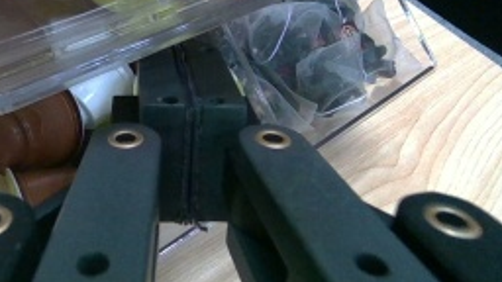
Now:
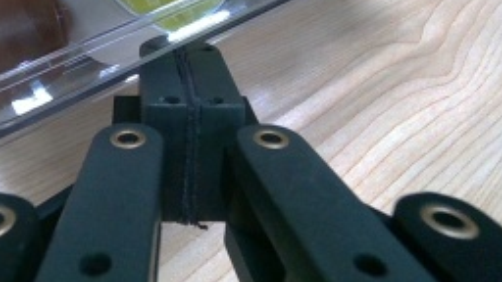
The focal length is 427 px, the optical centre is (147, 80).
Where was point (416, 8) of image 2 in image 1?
[393, 132]
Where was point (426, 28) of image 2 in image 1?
[402, 151]
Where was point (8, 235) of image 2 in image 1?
on the gripper
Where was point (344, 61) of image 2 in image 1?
hidden
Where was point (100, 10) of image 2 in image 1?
hidden
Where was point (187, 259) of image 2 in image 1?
out of view
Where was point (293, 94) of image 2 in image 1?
hidden
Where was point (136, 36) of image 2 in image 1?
hidden
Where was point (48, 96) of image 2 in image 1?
hidden
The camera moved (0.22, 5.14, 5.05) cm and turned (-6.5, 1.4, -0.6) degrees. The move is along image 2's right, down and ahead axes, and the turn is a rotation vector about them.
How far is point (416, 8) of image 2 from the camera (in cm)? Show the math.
In image 1: (393, 132)
Lens distortion: small
With the camera's turn undone = (393, 132) rotated by (6.5, -1.4, 0.6) degrees = (377, 85)
Shift in y = 85 − 8 = 77 px
Pixels from centre = 85 − 80 = 5 px
Depth = (focal length × move down − pixels from centre × move ahead) ÷ shift = (427 × 5.14 − 5 × 5.05) ÷ 77 = (2194.78 − 25.25) ÷ 77 = 2169.53 ÷ 77 = 28.2 cm
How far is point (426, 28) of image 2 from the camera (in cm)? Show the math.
In image 1: (402, 151)
Lens distortion: small
With the camera's turn undone = (402, 151) rotated by (6.5, -1.4, 0.6) degrees = (385, 104)
Shift in y = 104 − 28 = 76 px
Pixels from centre = 104 − 80 = 24 px
Depth = (focal length × move down − pixels from centre × move ahead) ÷ shift = (427 × 5.14 − 24 × 5.05) ÷ 76 = (2194.78 − 121.2) ÷ 76 = 2073.58 ÷ 76 = 27.3 cm
